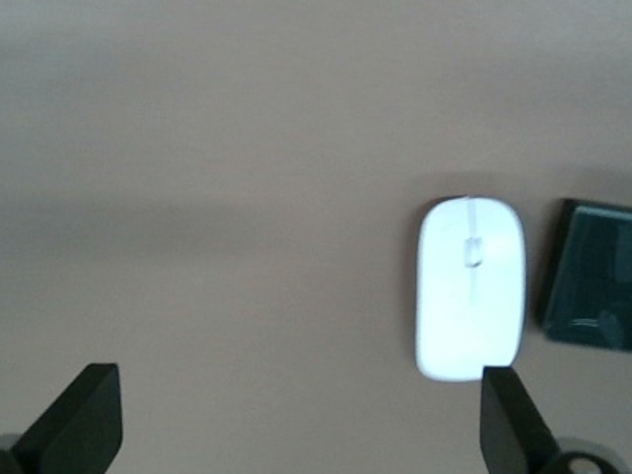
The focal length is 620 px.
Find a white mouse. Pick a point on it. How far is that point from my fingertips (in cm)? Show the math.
Where the fingertips would meet: at (300, 399), depth ≈ 16.4 cm
White mouse: at (469, 311), depth ≈ 33.4 cm
Ahead = object depth - fingertip depth = 33.4 - 16.4 = 17.0 cm
Right of the fingertips ≈ 8.1 cm
Down from the fingertips ≈ 1.6 cm
Straight-line distance = √(ahead² + right² + down²) = √(17.0² + 8.1² + 1.6²) = 18.9 cm
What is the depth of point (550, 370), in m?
0.373
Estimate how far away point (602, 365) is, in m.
0.373
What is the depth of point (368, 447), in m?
0.384
